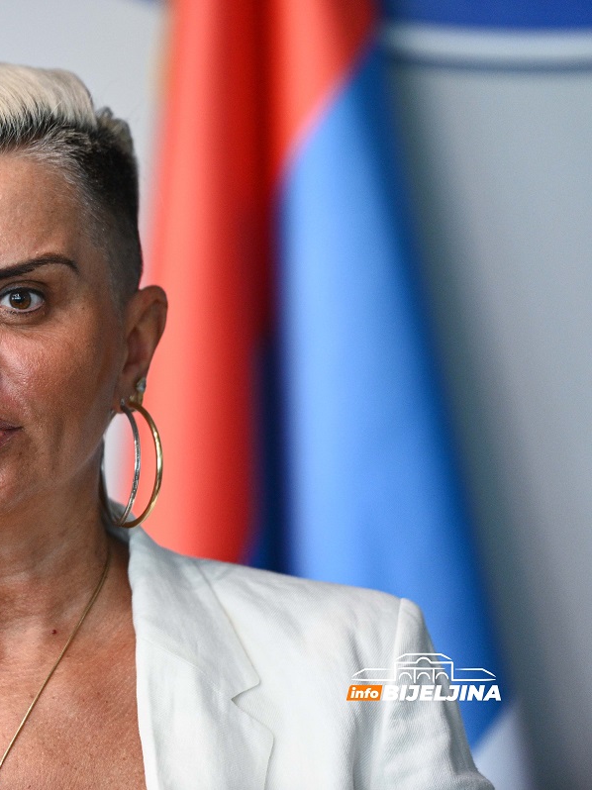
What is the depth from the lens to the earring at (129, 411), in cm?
335.0
